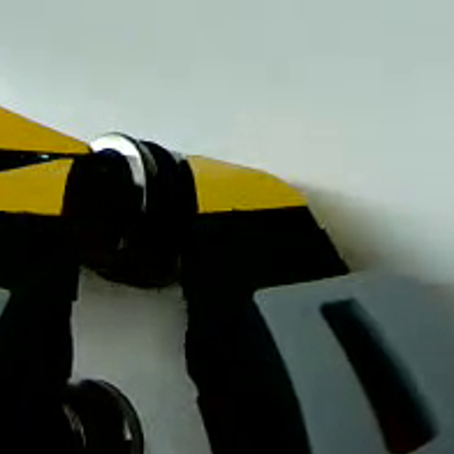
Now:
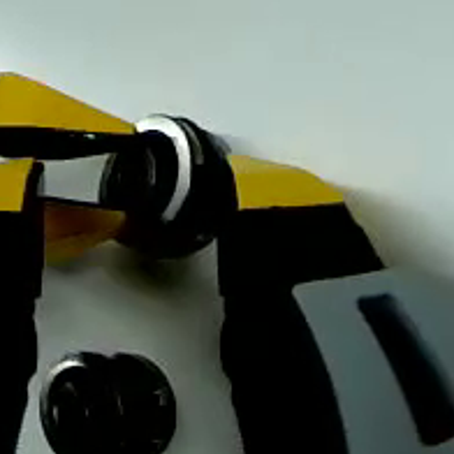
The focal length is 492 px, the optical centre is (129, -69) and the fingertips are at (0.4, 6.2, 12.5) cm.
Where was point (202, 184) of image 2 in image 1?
[155, 199]
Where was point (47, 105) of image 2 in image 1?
out of view
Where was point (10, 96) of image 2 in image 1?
out of view
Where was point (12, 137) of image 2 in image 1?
out of view
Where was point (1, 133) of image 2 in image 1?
out of view
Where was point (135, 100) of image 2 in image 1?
[90, 118]
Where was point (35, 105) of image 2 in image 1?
out of view
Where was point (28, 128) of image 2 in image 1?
out of view
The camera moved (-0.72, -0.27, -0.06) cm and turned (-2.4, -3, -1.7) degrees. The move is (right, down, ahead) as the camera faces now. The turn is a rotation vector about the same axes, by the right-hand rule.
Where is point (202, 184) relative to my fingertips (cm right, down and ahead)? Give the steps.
Same point in image 1: (155, 199)
Lens distortion: too large to triangulate
Depth ≈ 11.5 cm
Right of the camera ≈ 1.9 cm
Down from the camera ≈ 6.6 cm
From the fingertips = (right, down, depth) − fingertips = (1.9, 6.6, 11.5) − (0.4, 6.2, 12.5) = (1.5, 0.4, -1.0) cm
Between the fingers? yes
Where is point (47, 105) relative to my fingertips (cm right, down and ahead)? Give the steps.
Same point in image 1: out of view, so can't triangulate
Depth ≈ 14.0 cm
Right of the camera ≈ -2.5 cm
Down from the camera ≈ 5.2 cm
From the fingertips = (right, down, depth) − fingertips = (-2.5, 5.2, 14.0) − (0.4, 6.2, 12.5) = (-2.9, -1.0, 1.5) cm
Between the fingers? maybe
